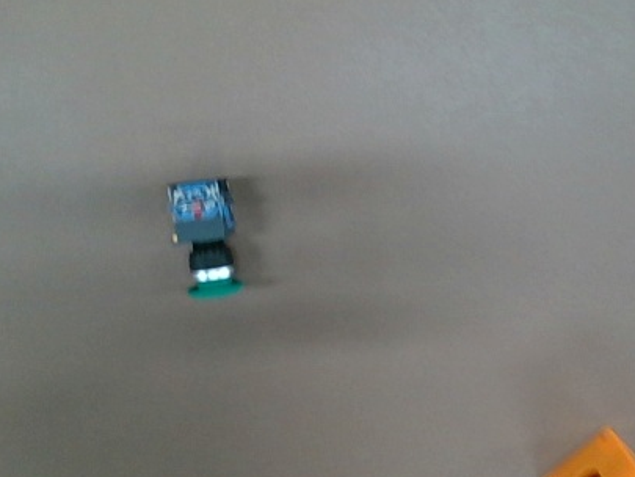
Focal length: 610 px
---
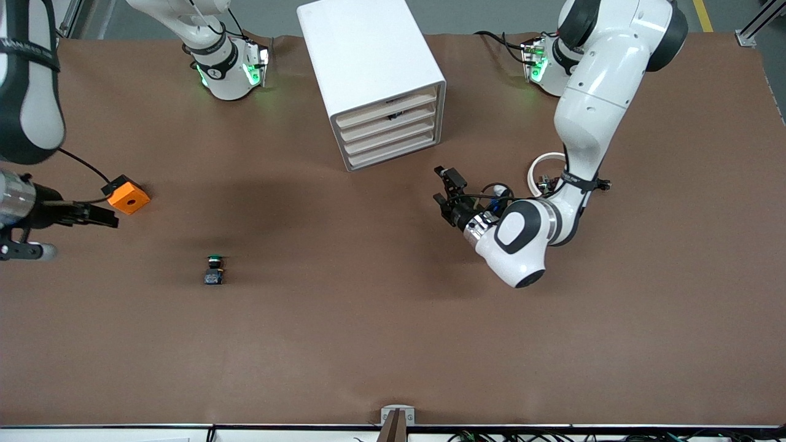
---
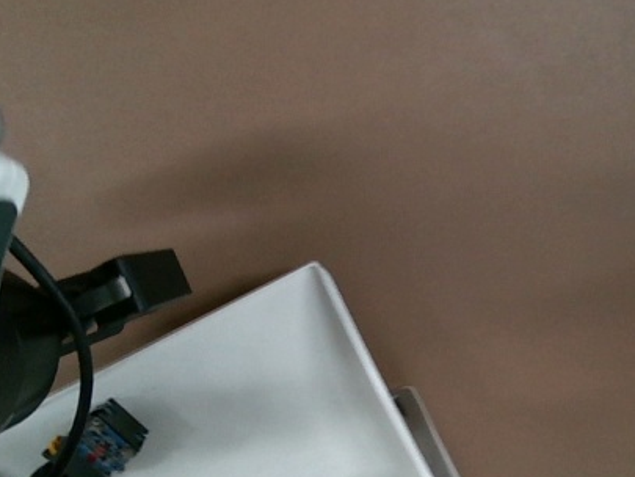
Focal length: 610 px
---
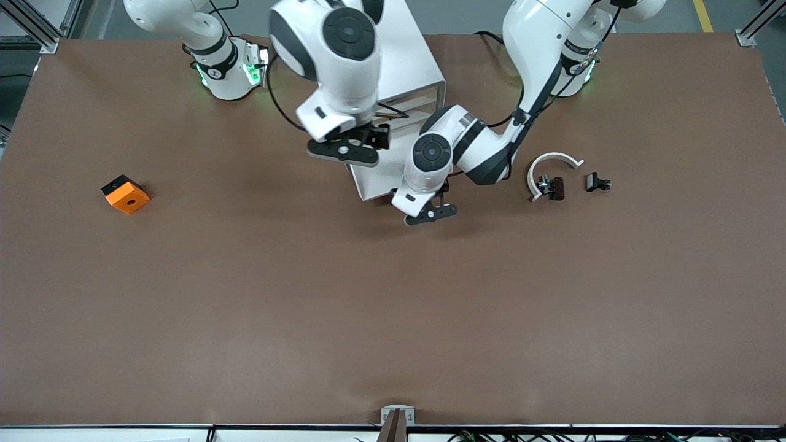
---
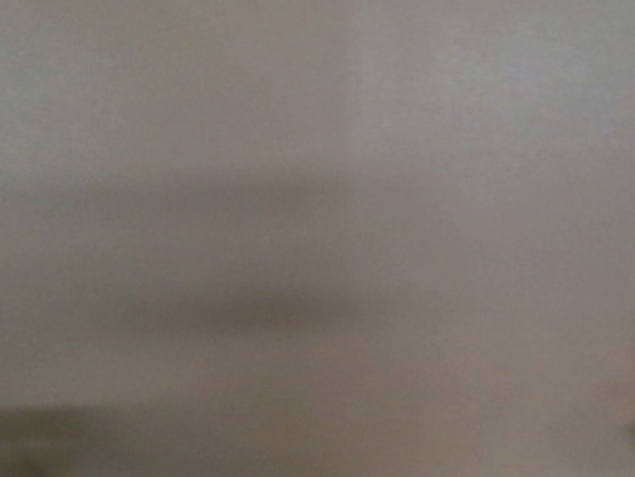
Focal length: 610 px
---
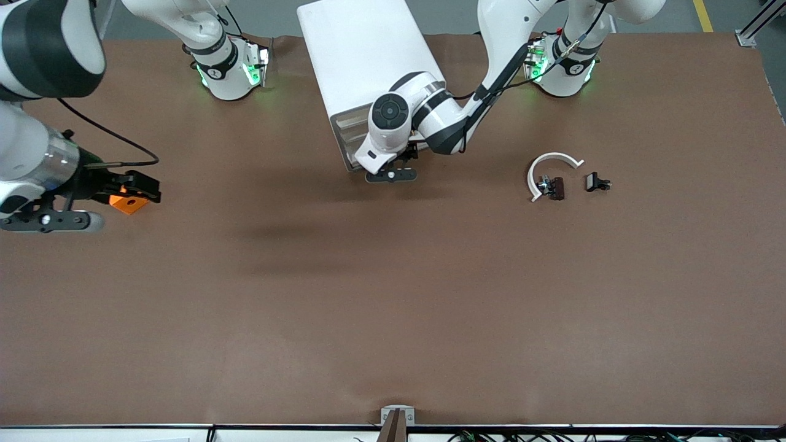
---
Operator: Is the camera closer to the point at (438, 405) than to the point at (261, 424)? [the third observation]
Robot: no
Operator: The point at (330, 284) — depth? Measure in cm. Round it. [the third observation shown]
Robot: 37 cm
